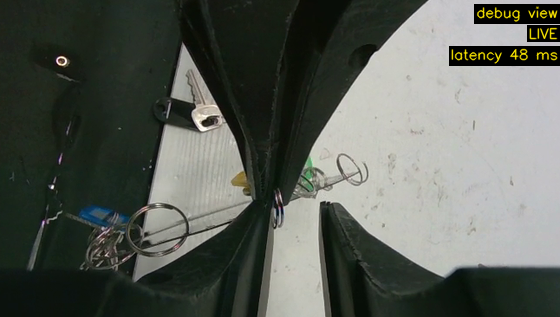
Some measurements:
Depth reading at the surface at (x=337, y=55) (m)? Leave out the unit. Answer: 0.10
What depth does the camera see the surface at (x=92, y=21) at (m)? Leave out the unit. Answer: 0.29
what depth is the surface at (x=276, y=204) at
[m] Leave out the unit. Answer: 0.15
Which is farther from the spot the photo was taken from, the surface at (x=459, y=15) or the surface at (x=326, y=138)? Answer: surface at (x=459, y=15)
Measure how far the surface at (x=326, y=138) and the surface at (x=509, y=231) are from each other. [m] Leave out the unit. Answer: 0.28
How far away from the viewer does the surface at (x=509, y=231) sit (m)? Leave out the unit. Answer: 0.44
